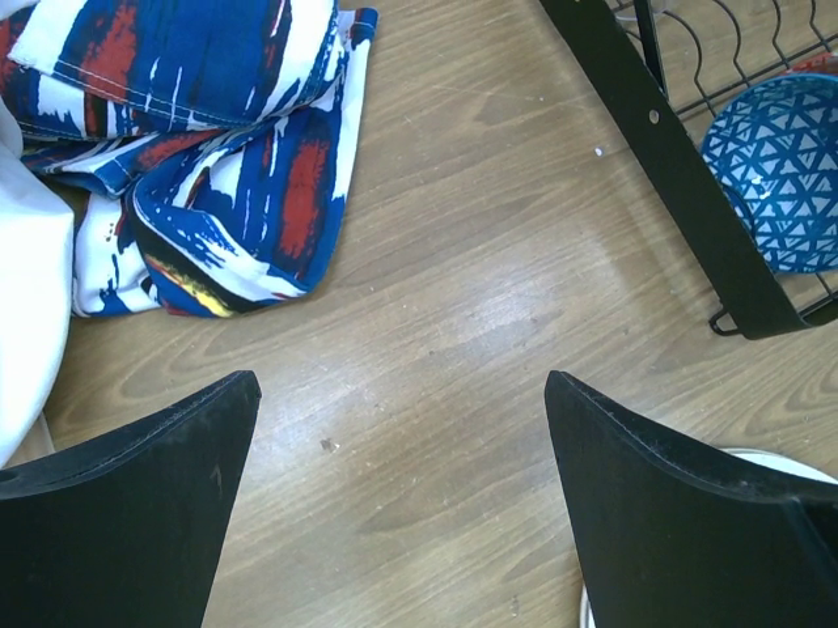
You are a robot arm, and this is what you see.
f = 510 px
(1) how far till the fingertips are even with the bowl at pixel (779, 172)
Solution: 19.6 centimetres
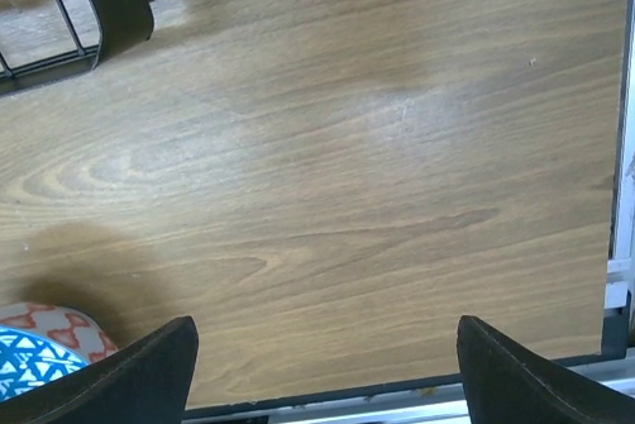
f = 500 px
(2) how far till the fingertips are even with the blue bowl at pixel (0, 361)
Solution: 7.5 centimetres
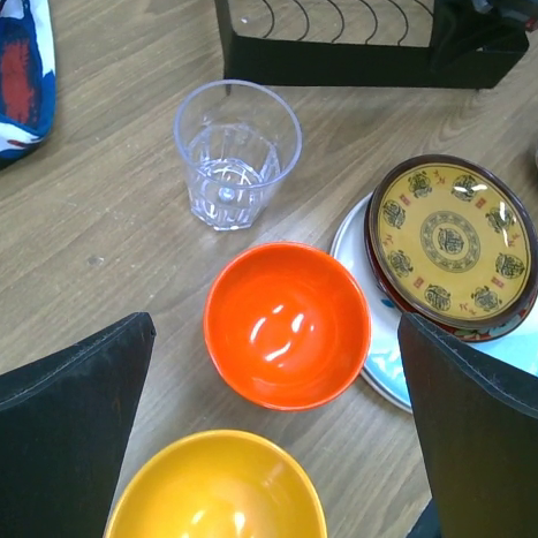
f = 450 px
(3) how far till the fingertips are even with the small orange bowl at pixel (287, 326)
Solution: 9.3 centimetres
